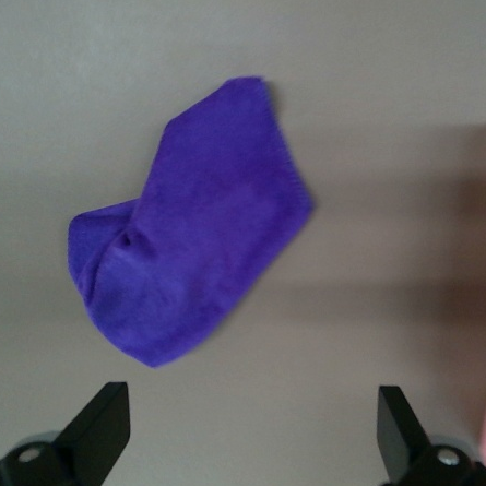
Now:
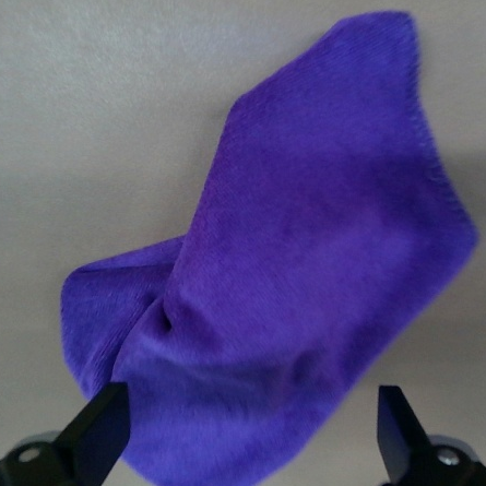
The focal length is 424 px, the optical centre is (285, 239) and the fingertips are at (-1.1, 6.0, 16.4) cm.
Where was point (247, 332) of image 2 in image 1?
[172, 249]
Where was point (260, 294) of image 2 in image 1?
[179, 227]
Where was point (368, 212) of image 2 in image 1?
[247, 187]
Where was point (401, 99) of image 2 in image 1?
[264, 124]
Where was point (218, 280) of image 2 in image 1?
[156, 218]
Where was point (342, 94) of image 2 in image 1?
[228, 120]
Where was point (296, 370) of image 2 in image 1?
[204, 278]
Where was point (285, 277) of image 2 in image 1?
[193, 219]
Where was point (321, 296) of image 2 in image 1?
[219, 234]
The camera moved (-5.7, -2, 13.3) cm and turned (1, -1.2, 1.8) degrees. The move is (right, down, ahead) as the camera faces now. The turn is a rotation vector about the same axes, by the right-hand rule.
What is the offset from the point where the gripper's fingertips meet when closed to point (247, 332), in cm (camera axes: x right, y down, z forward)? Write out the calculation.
In image 1: (172, 249)
Lens distortion: small
Without the rotation = (172, 249) rotated by (-1, 1.2, -1.8) degrees = (182, 260)
Parallax in y = 260 - 332 = -72 px
Pixels from centre = 260 - 239 = 21 px
Depth = (focal length * move down - pixels from centre * move ahead) / parallax = (424 * (-2) - 21 * 13.3) / (-72) = (-848 - 279.3) / (-72) = -1127.3 / (-72) = 15.7 cm
Right of the camera = (x - centre x) * depth / focal length = (247 - 285) * 15.7 / 424 = -1.4 cm
Down from the camera = (y - centre y) * depth / focal length = (332 - 239) * 15.7 / 424 = 3.4 cm
Offset = (right, down, depth) - fingertips = (-1.4, 3.4, 15.7) - (-1.1, 6.0, 16.4) = (-0.3, -2.6, -0.7) cm
Between the fingers? no
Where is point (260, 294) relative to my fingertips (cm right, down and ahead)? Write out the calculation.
In image 1: (179, 227)
Lens distortion: small
Without the rotation = (179, 227) rotated by (-1, 1.2, -1.8) degrees = (188, 238)
Parallax in x = 188 - 260 = -72 px
Pixels from centre = 188 - 285 = -97 px
Depth = (focal length * move right - pixels from centre * move ahead) / parallax = (424 * (-5.7) - (-97) * 13.3) / (-72) = (-2416.8 - (-1290.1)) / (-72) = -1126.7 / (-72) = 15.6 cm
Right of the camera = (x - centre x) * depth / focal length = (260 - 285) * 15.6 / 424 = -0.9 cm
Down from the camera = (y - centre y) * depth / focal length = (294 - 239) * 15.6 / 424 = 2.0 cm
Offset = (right, down, depth) - fingertips = (-0.9, 2.0, 15.6) - (-1.1, 6.0, 16.4) = (0.2, -4.0, -0.8) cm
Between the fingers? no
